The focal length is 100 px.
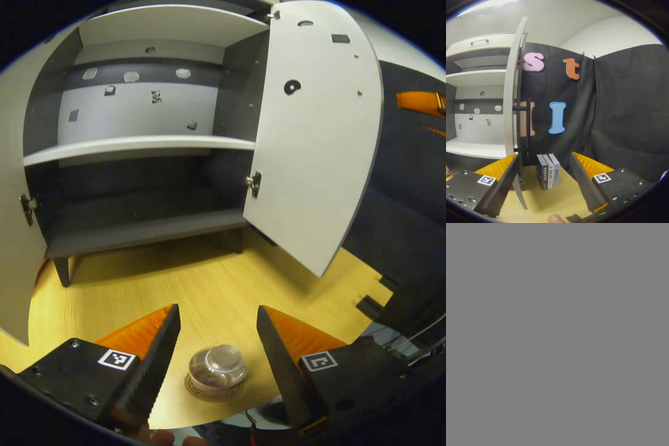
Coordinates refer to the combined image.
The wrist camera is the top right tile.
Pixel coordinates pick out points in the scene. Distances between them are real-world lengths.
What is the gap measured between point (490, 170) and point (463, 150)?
50.1 centimetres

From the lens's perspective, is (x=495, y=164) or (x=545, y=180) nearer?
(x=495, y=164)

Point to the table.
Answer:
(545, 198)

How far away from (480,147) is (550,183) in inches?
21.19

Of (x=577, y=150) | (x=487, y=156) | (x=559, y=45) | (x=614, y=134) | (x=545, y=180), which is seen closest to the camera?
(x=487, y=156)

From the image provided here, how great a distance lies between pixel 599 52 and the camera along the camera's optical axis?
889mm

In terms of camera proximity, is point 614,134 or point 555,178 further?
point 614,134

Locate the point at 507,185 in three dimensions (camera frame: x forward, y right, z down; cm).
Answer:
(6.7, -5.0, 9.1)

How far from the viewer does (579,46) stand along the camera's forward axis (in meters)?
1.18

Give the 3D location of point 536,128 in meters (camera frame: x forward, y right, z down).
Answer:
(0.778, -0.166, 0.163)

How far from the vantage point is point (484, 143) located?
496mm

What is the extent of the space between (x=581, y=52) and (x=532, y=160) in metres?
1.63

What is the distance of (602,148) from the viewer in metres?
0.78

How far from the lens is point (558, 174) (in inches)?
20.24

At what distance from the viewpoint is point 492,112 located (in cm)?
54.3

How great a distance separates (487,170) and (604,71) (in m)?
1.03

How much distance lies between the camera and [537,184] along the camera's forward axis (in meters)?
0.58

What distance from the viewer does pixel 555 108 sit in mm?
813
